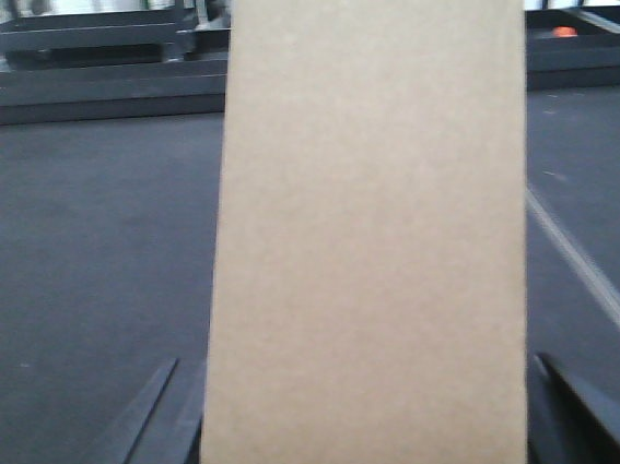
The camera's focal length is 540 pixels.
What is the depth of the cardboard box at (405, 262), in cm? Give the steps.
Physical span ≈ 5.0 cm
Edge pixels: (215, 262), (525, 262)
Apparent span = 525 − 215 = 310 px
Distance from the camera = focal length × physical span / apparent span = 540 × 5.0 / 310 = 8.7 cm
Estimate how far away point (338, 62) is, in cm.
8.6
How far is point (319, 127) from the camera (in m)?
0.086
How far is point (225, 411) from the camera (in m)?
0.085
